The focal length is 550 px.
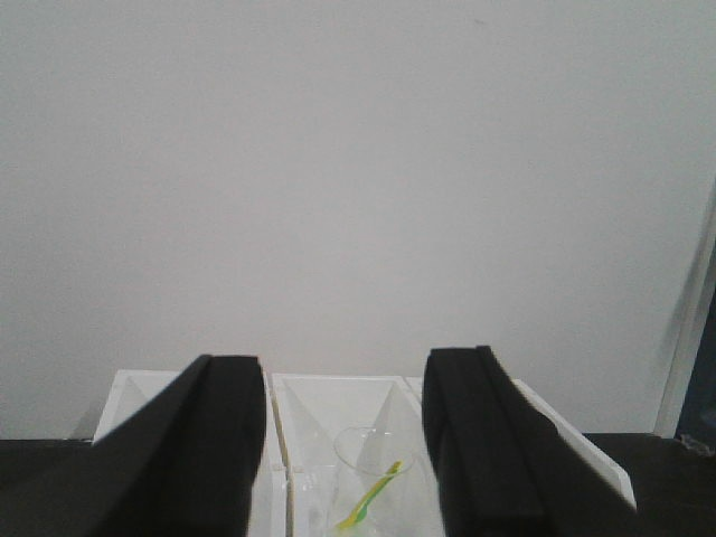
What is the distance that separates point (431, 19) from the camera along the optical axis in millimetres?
630

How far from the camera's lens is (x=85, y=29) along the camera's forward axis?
55.7cm

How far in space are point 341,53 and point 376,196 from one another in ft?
0.55

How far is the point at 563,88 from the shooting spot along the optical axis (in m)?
0.69

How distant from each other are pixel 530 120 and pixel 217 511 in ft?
2.25

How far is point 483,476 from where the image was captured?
0.266ft

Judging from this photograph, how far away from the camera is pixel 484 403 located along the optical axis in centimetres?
10.1

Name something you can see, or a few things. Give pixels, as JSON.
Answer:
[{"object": "beaker", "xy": [375, 476]}]

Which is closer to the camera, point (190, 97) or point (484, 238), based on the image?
point (190, 97)

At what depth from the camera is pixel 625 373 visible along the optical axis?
81.6 centimetres

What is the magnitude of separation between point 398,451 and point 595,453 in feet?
0.64

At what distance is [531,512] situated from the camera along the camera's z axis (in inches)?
2.89

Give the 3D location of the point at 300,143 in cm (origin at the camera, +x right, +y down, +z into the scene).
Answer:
(-5.3, -11.8, 63.1)

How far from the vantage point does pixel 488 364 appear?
0.12 metres

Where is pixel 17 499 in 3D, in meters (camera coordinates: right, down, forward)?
(-0.041, 0.031, 0.069)

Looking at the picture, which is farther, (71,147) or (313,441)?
(313,441)

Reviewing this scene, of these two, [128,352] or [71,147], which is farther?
[128,352]

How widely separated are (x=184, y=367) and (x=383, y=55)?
442mm
